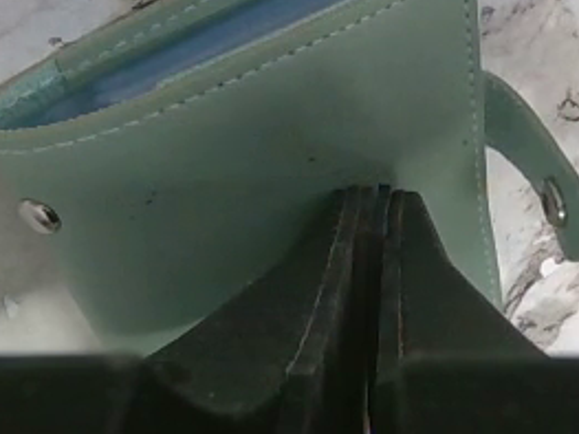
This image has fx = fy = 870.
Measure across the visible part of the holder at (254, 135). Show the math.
True size ≈ 7.7 cm
Opposite edges: (73, 286), (485, 71)
Apparent size = sqrt((485 - 73)^2 + (286 - 71)^2) = 465 px
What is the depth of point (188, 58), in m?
0.134
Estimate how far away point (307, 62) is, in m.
0.131
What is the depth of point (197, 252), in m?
0.135
